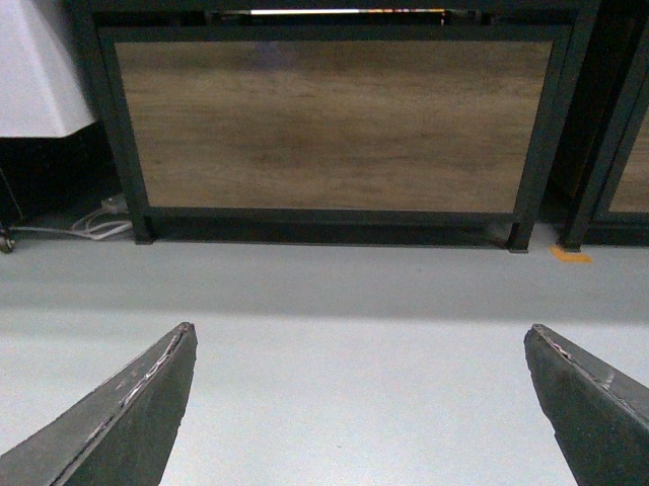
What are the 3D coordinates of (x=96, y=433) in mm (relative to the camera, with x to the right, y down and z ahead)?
(-37, 30, 65)

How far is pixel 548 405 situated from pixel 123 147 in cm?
111.7

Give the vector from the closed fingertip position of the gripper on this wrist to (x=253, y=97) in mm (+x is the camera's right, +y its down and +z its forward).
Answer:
(-172, -367, 820)

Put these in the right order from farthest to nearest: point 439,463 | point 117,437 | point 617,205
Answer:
point 617,205 > point 439,463 > point 117,437

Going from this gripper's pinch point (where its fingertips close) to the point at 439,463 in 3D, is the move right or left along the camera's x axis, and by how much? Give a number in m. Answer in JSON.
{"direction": "right", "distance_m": 0.164}

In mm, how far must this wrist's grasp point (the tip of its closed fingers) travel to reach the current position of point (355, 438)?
605

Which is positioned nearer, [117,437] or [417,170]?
[117,437]

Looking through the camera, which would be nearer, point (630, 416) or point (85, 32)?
point (630, 416)

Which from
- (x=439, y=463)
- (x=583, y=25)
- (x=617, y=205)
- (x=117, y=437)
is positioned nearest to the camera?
(x=117, y=437)

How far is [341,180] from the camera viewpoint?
1.019 meters

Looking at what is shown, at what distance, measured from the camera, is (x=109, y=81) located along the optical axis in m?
0.927

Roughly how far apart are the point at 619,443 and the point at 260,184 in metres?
1.015

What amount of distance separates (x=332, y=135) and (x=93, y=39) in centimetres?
56.6

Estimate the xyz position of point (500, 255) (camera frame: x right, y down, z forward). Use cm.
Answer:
(47.3, 2.1, 108.4)

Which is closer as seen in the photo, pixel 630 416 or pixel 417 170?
pixel 630 416

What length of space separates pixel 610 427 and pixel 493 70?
0.942 m

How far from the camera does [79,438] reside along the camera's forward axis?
0.063 m

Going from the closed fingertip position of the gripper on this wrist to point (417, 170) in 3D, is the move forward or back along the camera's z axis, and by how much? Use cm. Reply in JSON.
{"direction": "forward", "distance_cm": 89.0}

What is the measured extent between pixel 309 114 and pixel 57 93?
563mm

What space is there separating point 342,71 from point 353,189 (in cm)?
28.5

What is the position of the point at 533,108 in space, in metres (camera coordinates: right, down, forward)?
(0.468, -0.312, 0.897)

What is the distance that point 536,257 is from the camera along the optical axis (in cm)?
107.3

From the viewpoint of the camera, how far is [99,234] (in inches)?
48.49

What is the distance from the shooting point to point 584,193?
1.052m

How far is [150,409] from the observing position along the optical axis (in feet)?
0.257

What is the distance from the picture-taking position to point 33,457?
6.1 cm

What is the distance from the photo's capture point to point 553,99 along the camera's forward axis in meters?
0.884
